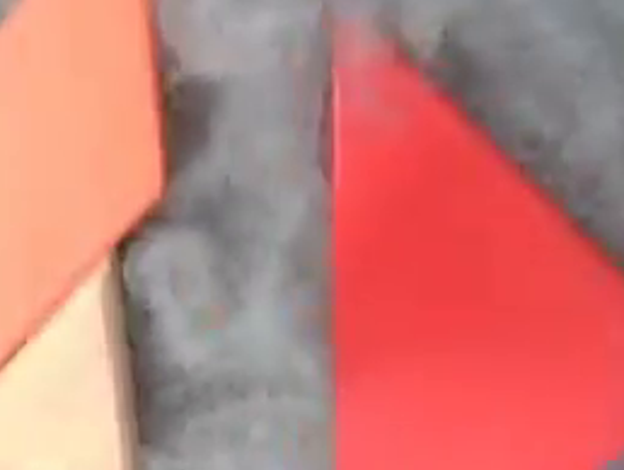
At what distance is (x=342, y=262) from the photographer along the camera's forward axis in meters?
0.13

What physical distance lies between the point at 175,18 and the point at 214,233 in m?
0.03

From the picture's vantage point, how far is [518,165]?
139 millimetres

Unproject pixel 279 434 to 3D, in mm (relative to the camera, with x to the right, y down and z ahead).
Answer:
(-4, 28, 151)

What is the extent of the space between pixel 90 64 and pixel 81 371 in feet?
0.13

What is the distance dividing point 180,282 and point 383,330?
0.088 ft

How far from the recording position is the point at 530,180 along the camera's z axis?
135mm

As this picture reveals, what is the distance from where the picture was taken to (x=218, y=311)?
14.4 cm

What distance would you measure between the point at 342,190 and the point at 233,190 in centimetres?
1.6

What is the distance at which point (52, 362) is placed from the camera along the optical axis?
138 mm

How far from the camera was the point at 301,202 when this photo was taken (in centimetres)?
14.0

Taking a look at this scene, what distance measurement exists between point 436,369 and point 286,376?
0.02m

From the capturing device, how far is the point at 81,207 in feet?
0.43

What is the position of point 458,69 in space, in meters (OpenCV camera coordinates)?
(0.017, -0.020, 0.135)

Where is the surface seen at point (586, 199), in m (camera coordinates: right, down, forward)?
(0.034, -0.004, 0.141)

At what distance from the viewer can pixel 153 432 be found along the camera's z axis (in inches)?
5.94

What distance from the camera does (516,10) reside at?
133 millimetres
